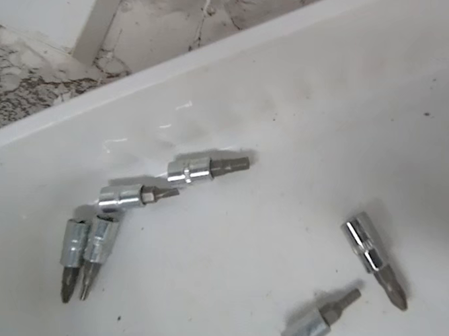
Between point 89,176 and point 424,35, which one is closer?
point 424,35

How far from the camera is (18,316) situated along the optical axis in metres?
0.191

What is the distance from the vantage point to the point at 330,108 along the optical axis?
0.181 metres

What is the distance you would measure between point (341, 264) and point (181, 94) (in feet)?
0.294

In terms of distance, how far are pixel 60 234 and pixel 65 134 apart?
0.074 m

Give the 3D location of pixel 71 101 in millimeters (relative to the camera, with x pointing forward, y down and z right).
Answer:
(143, -20, -46)

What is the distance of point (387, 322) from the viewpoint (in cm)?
17.1

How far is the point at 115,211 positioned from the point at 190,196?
0.035 m

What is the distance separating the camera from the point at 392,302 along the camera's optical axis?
0.171 meters

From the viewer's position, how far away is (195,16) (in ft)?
0.665

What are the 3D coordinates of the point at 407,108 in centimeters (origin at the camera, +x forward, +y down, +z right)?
(17.3, -2.3, 7.6)

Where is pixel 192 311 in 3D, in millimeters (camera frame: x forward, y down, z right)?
(193, 55, -12)

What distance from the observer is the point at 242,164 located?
0.188 m

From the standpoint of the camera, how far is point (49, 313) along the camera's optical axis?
207mm

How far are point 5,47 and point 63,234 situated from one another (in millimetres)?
91

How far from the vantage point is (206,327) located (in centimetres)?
19.1

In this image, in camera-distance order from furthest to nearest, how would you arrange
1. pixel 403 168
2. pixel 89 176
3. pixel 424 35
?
1. pixel 89 176
2. pixel 403 168
3. pixel 424 35

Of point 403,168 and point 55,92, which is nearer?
point 403,168

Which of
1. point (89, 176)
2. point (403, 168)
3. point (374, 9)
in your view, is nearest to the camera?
point (374, 9)

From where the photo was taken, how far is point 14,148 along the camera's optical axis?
15.3 cm

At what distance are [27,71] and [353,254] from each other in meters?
0.171

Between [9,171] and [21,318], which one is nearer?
[9,171]

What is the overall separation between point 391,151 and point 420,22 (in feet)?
0.169
